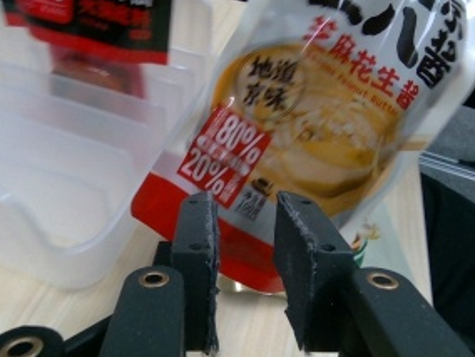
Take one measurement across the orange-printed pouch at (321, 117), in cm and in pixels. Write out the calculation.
Actual span ~ 7.7 cm
Endpoints: (221, 59), (392, 159)
Apparent span = sqrt((392 - 221)**2 + (159 - 59)**2) = 198 px
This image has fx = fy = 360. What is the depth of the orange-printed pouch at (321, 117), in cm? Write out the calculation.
Depth = focal length * actual span / apparent span = 360 * 7.7 / 198 = 14.0 cm
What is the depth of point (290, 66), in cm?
13.8
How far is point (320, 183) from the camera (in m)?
0.14
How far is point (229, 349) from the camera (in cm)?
19.5
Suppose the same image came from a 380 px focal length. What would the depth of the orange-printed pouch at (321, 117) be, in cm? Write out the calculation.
Depth = focal length * actual span / apparent span = 380 * 7.7 / 198 = 14.8 cm
